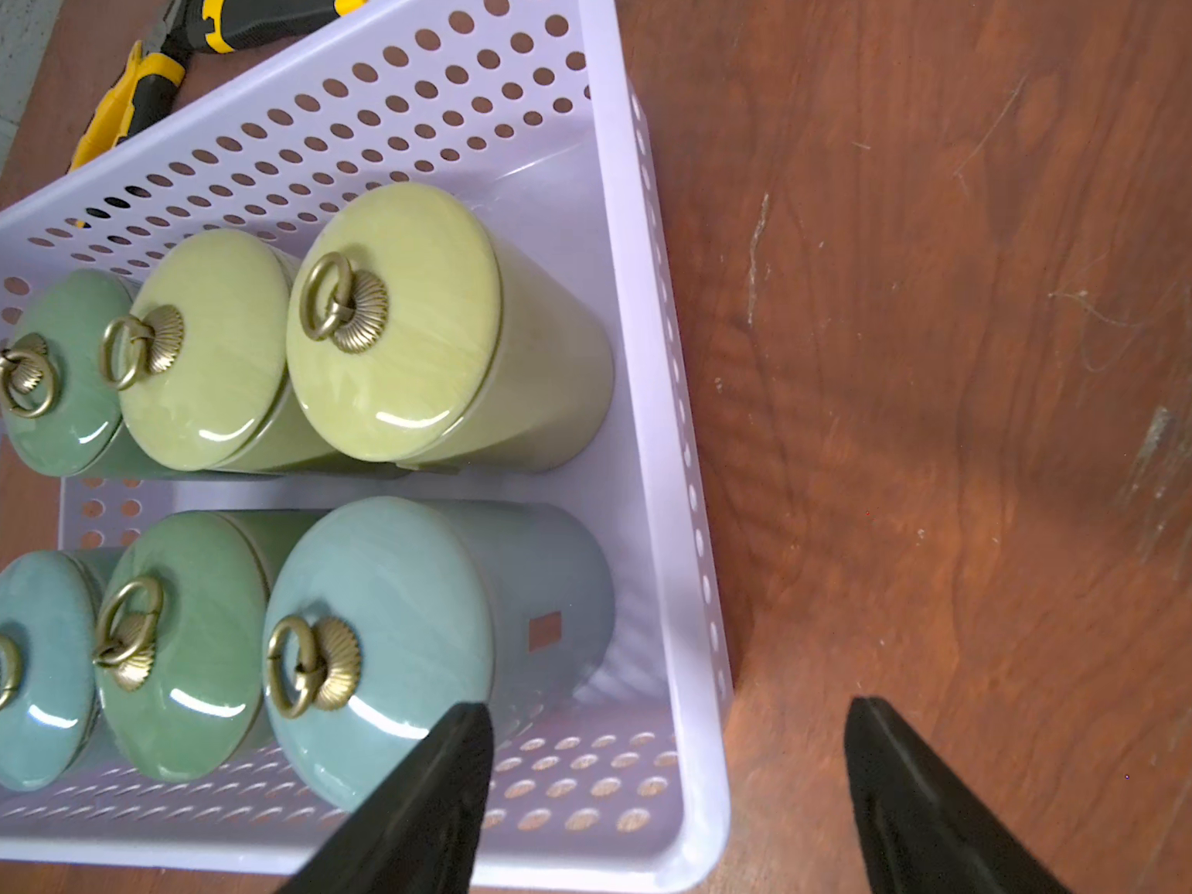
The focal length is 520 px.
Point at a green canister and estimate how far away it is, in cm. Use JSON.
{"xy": [451, 359], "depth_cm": 14.2}
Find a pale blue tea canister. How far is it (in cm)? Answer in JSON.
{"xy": [436, 605], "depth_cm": 13.3}
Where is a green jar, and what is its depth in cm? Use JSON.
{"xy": [178, 630], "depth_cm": 16.0}
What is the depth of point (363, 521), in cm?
14.4
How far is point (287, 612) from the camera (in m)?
0.146
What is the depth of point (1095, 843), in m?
0.155
